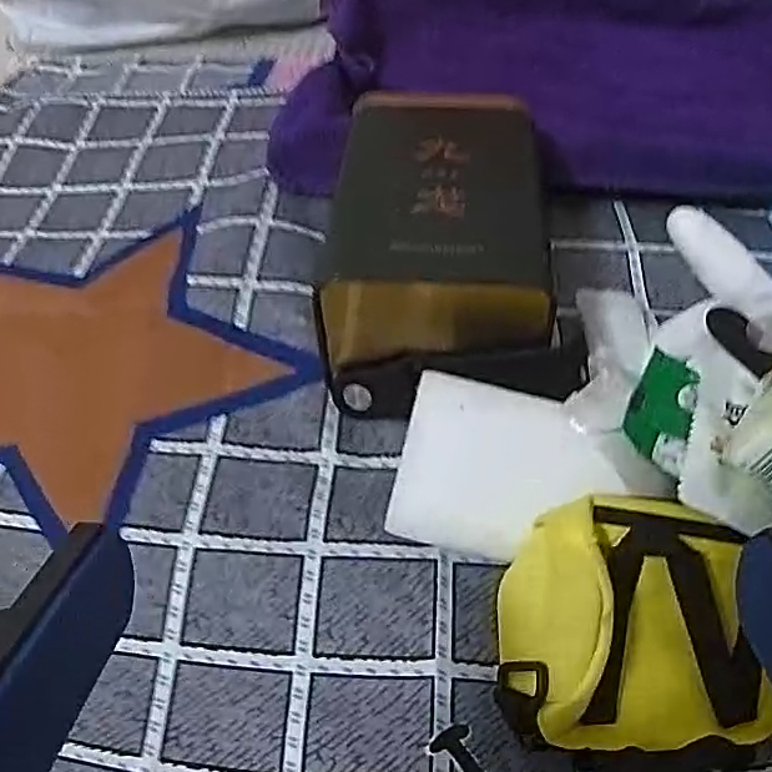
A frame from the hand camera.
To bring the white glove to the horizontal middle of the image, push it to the left.
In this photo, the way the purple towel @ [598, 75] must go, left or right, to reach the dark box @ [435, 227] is left.
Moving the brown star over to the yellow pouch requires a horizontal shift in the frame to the right.
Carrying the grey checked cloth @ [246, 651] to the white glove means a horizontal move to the right in the frame.
